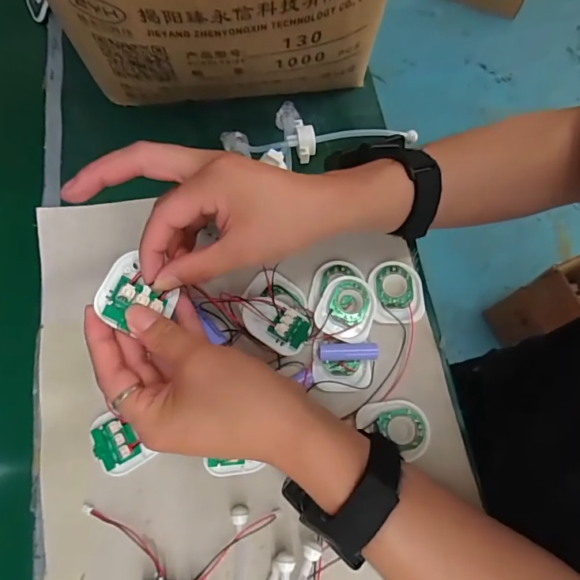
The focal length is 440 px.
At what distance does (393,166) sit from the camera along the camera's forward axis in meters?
0.324

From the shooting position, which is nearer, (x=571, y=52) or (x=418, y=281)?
(x=418, y=281)

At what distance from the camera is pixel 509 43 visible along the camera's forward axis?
63.33 inches

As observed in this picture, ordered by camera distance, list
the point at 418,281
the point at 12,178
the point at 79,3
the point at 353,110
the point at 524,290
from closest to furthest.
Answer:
1. the point at 79,3
2. the point at 418,281
3. the point at 353,110
4. the point at 12,178
5. the point at 524,290

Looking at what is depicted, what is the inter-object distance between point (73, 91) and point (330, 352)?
1.234 feet

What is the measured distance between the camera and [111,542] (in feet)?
1.085

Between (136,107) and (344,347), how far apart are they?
13.32 inches

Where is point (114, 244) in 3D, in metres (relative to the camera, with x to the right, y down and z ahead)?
(-0.168, -0.043, 0.425)

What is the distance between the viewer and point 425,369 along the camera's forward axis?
0.380m

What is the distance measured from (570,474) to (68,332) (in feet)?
1.385

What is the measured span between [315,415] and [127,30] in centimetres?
31.0

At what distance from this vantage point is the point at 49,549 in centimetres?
32.7

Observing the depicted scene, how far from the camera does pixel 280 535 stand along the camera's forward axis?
335 millimetres

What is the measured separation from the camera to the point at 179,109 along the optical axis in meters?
0.476

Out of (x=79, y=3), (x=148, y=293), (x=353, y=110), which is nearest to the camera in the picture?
(x=148, y=293)

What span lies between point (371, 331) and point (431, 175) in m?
0.140

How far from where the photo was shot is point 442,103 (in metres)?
1.547

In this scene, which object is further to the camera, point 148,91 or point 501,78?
point 501,78

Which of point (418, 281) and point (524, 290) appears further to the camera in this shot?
point (524, 290)

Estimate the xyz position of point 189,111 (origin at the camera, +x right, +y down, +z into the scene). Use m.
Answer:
(-0.107, -0.191, 0.474)

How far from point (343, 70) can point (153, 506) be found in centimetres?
42.4

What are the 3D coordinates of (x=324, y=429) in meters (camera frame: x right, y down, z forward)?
(0.019, 0.078, 0.249)

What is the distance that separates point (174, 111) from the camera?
477 mm
